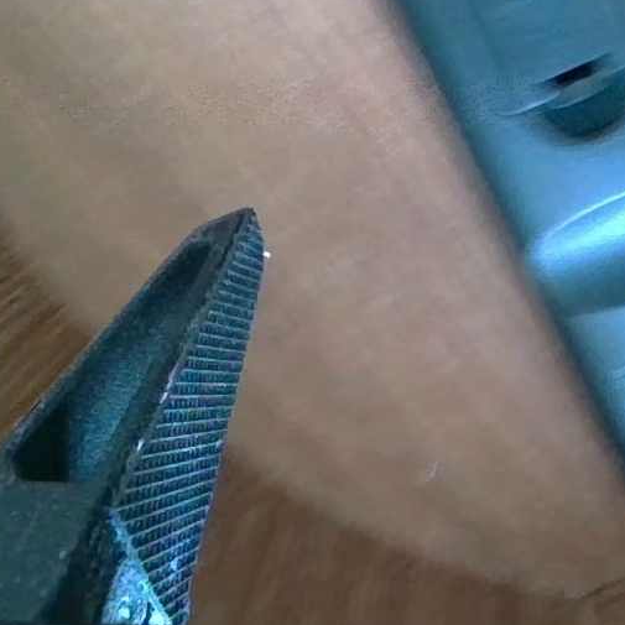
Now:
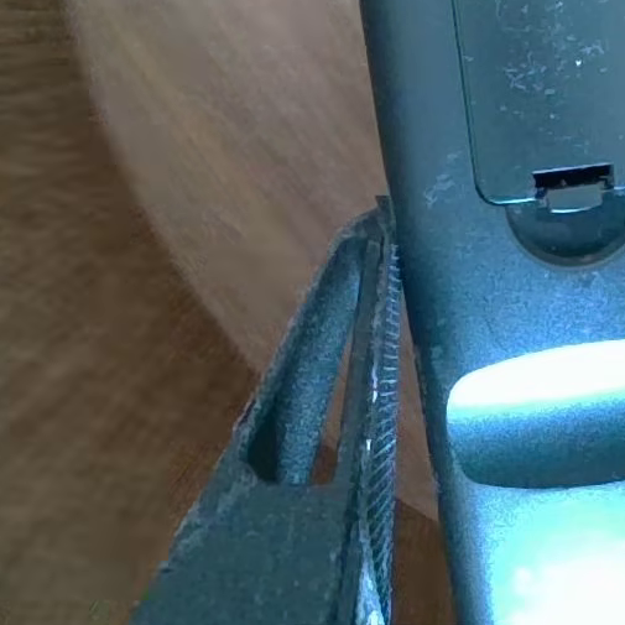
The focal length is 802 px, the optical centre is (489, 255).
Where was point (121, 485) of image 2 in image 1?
out of view
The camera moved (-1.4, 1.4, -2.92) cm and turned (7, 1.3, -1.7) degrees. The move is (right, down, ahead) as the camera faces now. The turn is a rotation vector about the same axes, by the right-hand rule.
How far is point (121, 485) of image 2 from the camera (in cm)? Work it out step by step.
Match in image 1: out of view, so can't triangulate
Depth ≈ 13.8 cm
